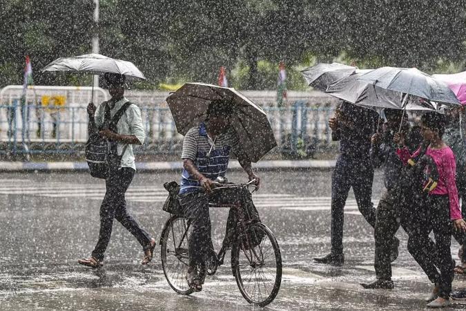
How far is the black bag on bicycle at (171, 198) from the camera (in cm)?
1712.5
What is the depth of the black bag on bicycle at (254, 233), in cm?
1632.8
